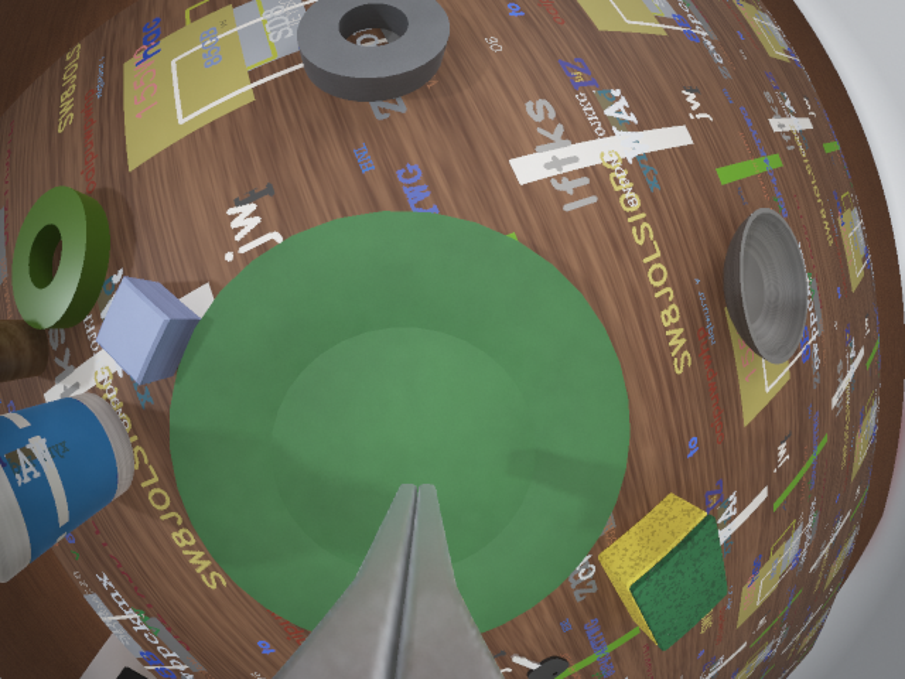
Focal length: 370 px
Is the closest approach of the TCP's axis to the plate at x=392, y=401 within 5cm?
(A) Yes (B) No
(A) Yes
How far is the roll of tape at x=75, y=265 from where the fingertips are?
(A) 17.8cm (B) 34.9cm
(A) 17.8cm
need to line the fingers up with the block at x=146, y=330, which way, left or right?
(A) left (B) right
(A) left
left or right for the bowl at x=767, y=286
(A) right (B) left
(A) right
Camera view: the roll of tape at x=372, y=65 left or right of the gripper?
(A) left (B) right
(A) left
